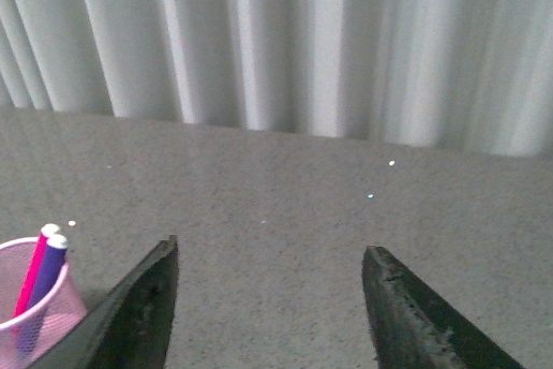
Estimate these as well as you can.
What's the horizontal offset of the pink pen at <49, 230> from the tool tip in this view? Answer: left 15.3 cm
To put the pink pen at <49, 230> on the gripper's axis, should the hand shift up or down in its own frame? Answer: down
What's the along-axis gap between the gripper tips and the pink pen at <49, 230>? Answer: 17.6 cm
